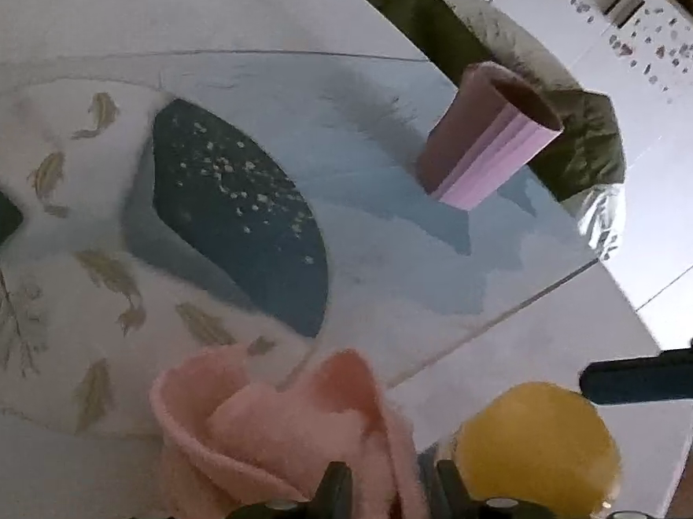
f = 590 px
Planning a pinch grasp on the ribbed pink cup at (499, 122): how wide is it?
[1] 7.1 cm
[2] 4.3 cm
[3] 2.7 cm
[1]

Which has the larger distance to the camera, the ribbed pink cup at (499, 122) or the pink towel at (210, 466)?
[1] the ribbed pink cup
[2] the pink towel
[1]

